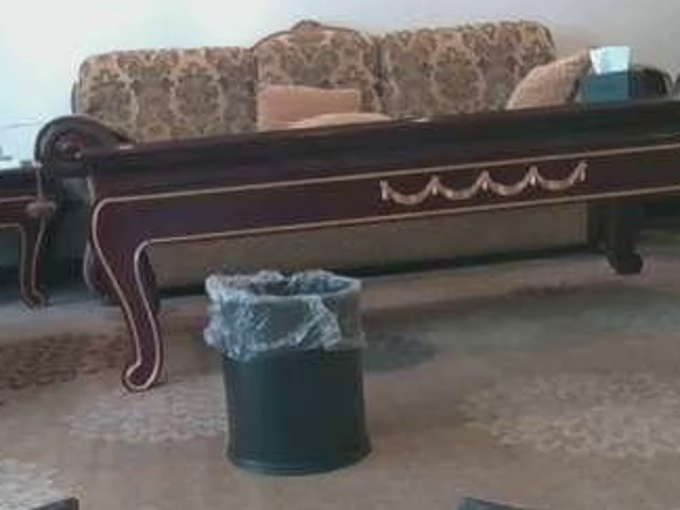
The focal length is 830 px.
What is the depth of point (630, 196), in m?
1.814
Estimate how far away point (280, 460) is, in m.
1.208
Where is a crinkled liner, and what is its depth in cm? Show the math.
Position in the image: (265, 313)
Edges: (211, 319), (358, 308)
Apparent span = sqrt((358 - 211)**2 + (319 - 308)**2) = 147 px
Actual span ~ 21.2 cm
Depth = focal length * actual span / apparent span = 830 * 21.2 / 147 = 119.7 cm
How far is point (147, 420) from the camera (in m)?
1.558
